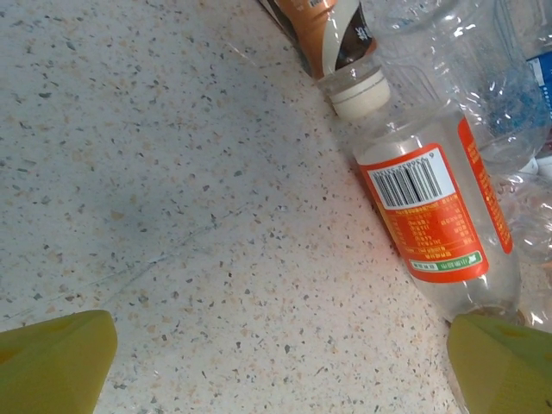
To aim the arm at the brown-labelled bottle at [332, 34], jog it two centimetres right and seven centimetres up.
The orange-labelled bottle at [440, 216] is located eleven centimetres from the end effector's fingertips.
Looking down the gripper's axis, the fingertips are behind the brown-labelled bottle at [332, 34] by twelve centimetres.
